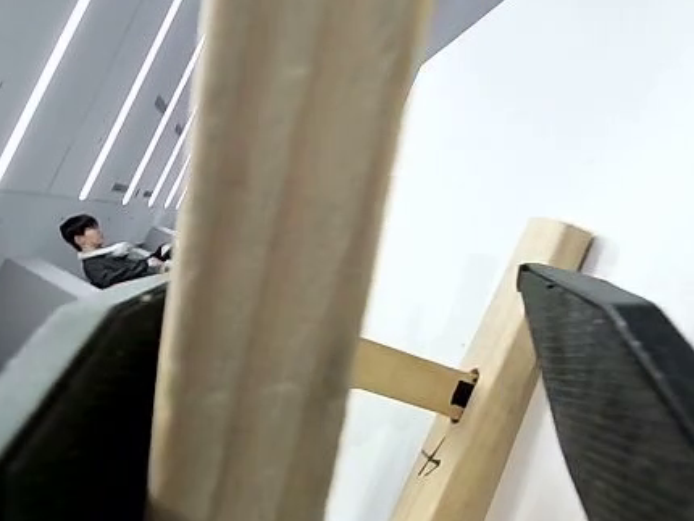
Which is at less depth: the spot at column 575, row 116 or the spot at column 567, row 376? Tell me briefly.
The spot at column 567, row 376 sits closer.
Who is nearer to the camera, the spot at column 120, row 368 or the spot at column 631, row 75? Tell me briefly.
Pretty sure it's the spot at column 120, row 368.
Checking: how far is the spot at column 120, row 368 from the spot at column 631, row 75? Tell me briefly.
32.2 centimetres or so.
